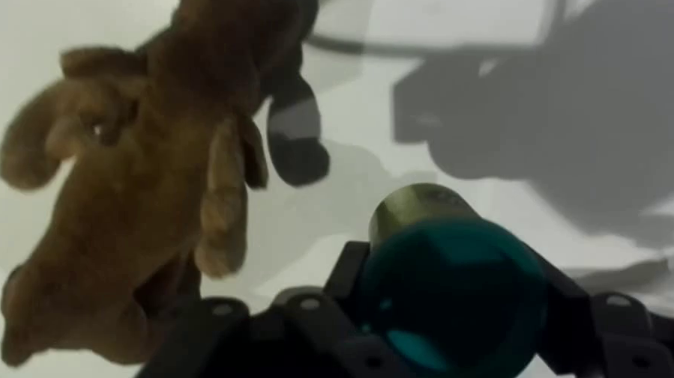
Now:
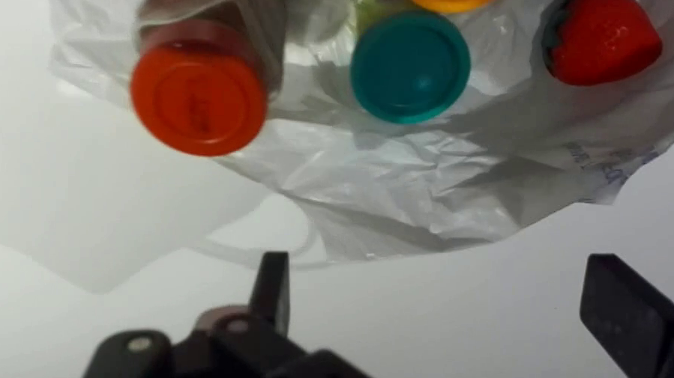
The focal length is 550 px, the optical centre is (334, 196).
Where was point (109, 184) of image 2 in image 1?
out of view
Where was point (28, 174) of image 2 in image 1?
out of view
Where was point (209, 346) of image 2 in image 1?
on the gripper
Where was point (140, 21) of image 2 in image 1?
out of view
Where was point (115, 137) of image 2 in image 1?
out of view
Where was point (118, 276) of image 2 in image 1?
out of view
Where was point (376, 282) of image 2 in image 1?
out of view
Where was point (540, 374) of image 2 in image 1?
out of view
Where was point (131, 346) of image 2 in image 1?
on the gripper
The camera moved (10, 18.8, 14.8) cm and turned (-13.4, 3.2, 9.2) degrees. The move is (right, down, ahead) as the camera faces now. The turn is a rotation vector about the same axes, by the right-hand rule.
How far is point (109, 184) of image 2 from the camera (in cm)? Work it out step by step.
Same point in image 1: out of view, so can't triangulate
Estimated depth: about 33.9 cm
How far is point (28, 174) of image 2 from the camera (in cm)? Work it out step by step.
Same point in image 1: out of view, so can't triangulate
Estimated depth: about 33.1 cm
